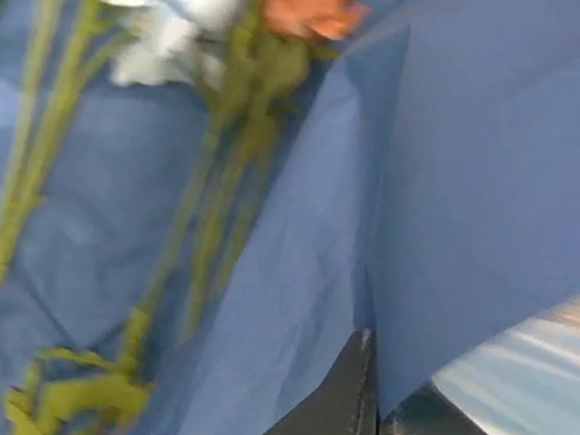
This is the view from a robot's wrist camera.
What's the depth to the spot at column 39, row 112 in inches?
13.1 in.
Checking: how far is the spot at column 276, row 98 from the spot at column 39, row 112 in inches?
4.3 in.
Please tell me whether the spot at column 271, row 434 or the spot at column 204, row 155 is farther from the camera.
The spot at column 204, row 155.
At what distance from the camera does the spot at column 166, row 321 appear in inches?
13.3 in.
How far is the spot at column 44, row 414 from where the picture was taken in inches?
12.6 in.
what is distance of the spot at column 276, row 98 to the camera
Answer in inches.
13.2 in.
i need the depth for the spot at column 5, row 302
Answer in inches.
13.0 in.
